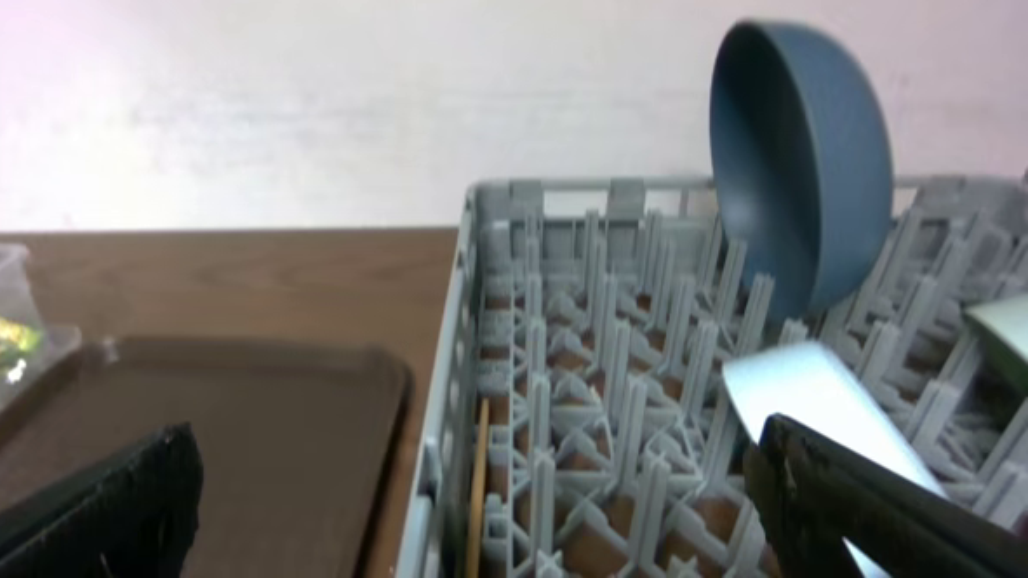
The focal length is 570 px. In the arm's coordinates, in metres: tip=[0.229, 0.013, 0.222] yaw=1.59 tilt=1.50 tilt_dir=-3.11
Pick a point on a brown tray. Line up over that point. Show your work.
Brown tray: at (291, 406)
Going straight down, the gripper lands: below the image
Gap right in the image ~ -0.151 m
Gap up in the image ~ 0.255 m
Image right, in the arm's axes = (cos(yaw), sin(yaw)) = (cos(1.59), sin(1.59)) = (-0.019, 1.000)
Image up, in the arm's axes = (-sin(yaw), cos(yaw)) = (-1.000, -0.019)
Move = gap right * image right + gap up * image up = -0.151 * (-0.019, 1.000) + 0.255 * (-1.000, -0.019) = (-0.252, -0.156) m
Goal = tip + move = (0.229, 0.013) + (-0.252, -0.156) = (-0.023, -0.143) m
Distance to move = sqrt((-0.252)**2 + (-0.156)**2) = 0.296 m
Lined up before moving (within 0.02 m)? 0.296 >= 0.02, so no
